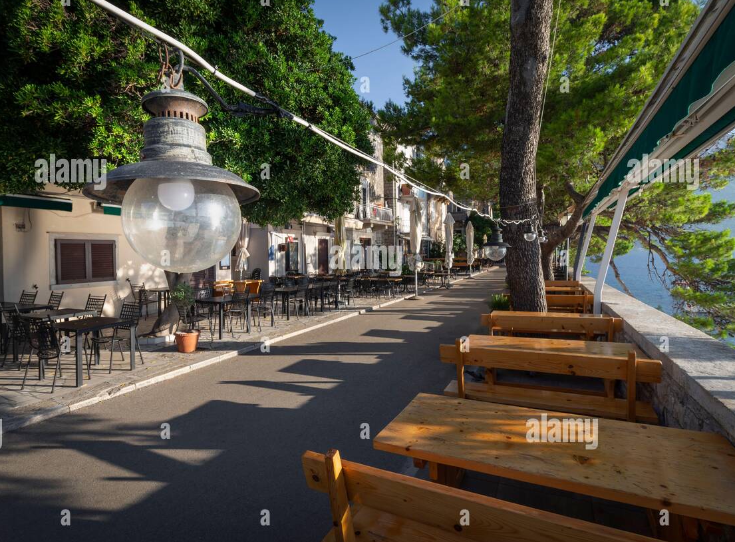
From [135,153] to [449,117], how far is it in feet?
28.5

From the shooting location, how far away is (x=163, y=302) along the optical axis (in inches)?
522

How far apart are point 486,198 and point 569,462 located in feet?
52.1

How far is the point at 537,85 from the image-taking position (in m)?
7.15

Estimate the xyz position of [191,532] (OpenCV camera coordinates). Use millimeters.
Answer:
(-1307, 1939, 2931)

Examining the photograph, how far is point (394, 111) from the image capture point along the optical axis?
47.3ft

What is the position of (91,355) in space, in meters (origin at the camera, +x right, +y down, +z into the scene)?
(-5.06, 1.56, 7.39)

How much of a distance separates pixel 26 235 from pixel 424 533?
511 inches

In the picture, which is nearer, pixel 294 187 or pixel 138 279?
pixel 294 187

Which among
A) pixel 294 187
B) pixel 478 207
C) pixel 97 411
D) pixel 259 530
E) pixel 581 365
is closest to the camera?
pixel 259 530

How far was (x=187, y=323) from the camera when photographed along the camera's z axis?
9769 mm

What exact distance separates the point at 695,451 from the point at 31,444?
6.13 metres

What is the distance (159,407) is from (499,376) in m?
5.12

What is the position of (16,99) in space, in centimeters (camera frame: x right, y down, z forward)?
(-540, -263, 639)

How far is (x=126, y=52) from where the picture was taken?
7.30m

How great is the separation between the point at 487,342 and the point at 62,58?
325 inches

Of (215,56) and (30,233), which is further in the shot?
(30,233)

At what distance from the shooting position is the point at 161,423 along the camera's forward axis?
16.5 ft

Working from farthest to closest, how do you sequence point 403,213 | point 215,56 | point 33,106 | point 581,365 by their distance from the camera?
point 403,213 > point 215,56 > point 33,106 > point 581,365

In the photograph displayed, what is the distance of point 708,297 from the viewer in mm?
13238

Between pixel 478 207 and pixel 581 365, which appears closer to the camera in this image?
pixel 581 365

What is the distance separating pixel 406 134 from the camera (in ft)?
46.6

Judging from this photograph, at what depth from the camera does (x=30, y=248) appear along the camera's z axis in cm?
1083
